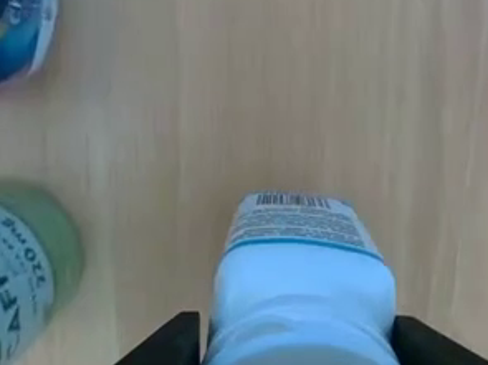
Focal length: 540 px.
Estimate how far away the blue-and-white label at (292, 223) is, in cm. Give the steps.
Real size ~ 3.1 cm
Opposite edges: (233, 221), (365, 226)
Size in pixels = sqrt((365 - 233)**2 + (226 - 221)**2) = 132 px
Depth = focal length * real size / size in pixels = 540 * 3.1 / 132 = 12.7 cm
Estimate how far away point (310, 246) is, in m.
0.103
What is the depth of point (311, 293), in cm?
10.0
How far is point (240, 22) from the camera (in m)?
0.154
